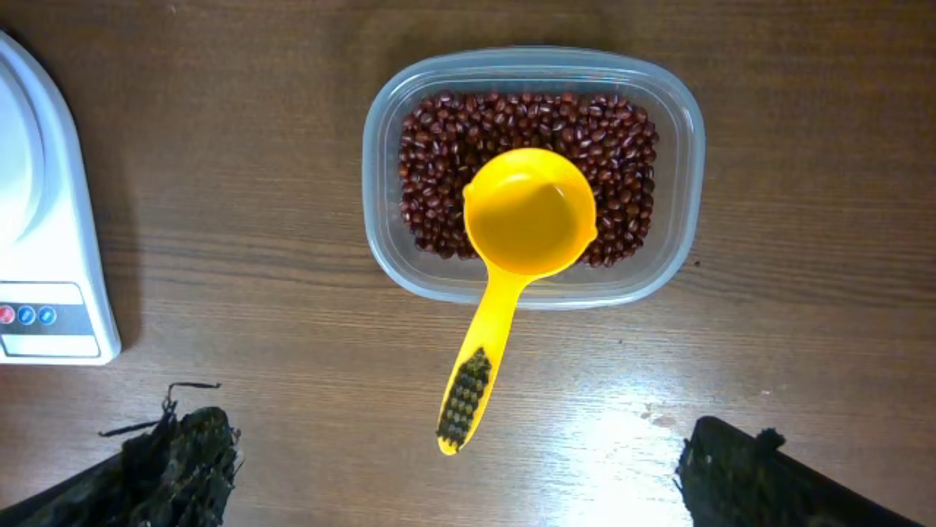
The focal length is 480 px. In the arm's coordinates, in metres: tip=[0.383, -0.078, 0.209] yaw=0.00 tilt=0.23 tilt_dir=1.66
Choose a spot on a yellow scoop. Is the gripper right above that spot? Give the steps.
Yellow scoop: pixel (528, 192)
Going straight down, the gripper lands at: (472, 261)
Gap right in the picture ≈ 0.028 m
Gap up in the picture ≈ 0.041 m
Picture right, in the arm's axes = (cos(yaw), sin(yaw)) = (cos(0.00), sin(0.00)) = (1.000, 0.000)
Picture up, in the arm's axes = (-sin(yaw), cos(yaw)) = (0.000, 1.000)
Move = gap right * picture right + gap up * picture up = 0.028 * (1.000, 0.000) + 0.041 * (0.000, 1.000) = (0.028, 0.041) m
Target = tip + move = (0.383, -0.078) + (0.028, 0.041) = (0.411, -0.037) m
Length of the move = sqrt(0.028^2 + 0.041^2) = 0.050 m
Lined up (within 0.02 m)? 0.050 >= 0.02, so no
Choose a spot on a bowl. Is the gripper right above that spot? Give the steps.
Bowl: pixel (547, 70)
Going straight down, the gripper lands at: (472, 261)
Gap right in the picture ≈ 0.034 m
Gap up in the picture ≈ 0.097 m
Picture right, in the arm's axes = (cos(yaw), sin(yaw)) = (cos(0.00), sin(0.00)) = (1.000, 0.000)
Picture up, in the arm's axes = (-sin(yaw), cos(yaw)) = (0.000, 1.000)
Move = gap right * picture right + gap up * picture up = 0.034 * (1.000, 0.000) + 0.097 * (0.000, 1.000) = (0.034, 0.097) m
Target = tip + move = (0.383, -0.078) + (0.034, 0.097) = (0.417, 0.019) m
Length of the move = sqrt(0.034^2 + 0.097^2) = 0.103 m
Lined up (within 0.02 m)? 0.103 >= 0.02, so no
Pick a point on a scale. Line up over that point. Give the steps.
Scale: pixel (56, 316)
Going straight down, the gripper lands at: (472, 261)
Gap right in the picture ≈ -0.274 m
Gap up in the picture ≈ -0.044 m
Picture right, in the arm's axes = (cos(yaw), sin(yaw)) = (cos(0.00), sin(0.00)) = (1.000, 0.000)
Picture up, in the arm's axes = (-sin(yaw), cos(yaw)) = (0.000, 1.000)
Move = gap right * picture right + gap up * picture up = -0.274 * (1.000, 0.000) + (-0.044) * (0.000, 1.000) = (-0.274, -0.044) m
Target = tip + move = (0.383, -0.078) + (-0.274, -0.044) = (0.109, -0.122) m
Length of the move = sqrt((-0.274)^2 + (-0.044)^2) = 0.278 m
Already lined up (within 0.02 m)? 0.278 >= 0.02, so no
